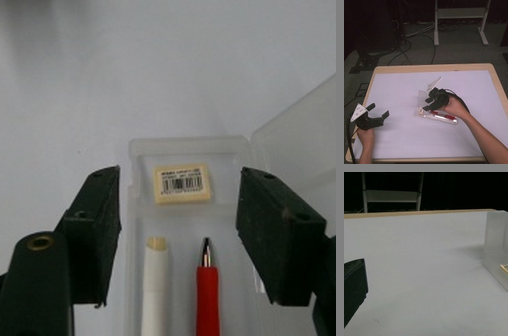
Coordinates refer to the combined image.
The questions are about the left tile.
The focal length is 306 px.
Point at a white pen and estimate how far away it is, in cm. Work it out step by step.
Position in the image: (156, 290)
Endpoints: (143, 285), (168, 286)
Span in pixels = √((168 - 143)² + (286 - 285)²) = 25 px
True span ≈ 1.4 cm
Depth = focal length × true span / span in pixels = 306 × 1.4 / 25 = 17.1 cm
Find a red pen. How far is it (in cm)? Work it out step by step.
Position in the image: (206, 294)
Endpoints: (196, 287), (218, 287)
Span in pixels = 218 - 196 = 22 px
True span ≈ 1.1 cm
Depth = focal length × true span / span in pixels = 306 × 1.1 / 22 = 15.3 cm
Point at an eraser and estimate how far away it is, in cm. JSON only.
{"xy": [182, 183], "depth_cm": 17.6}
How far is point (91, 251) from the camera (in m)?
0.074
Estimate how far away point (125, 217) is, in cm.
18.6
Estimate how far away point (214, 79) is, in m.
0.221
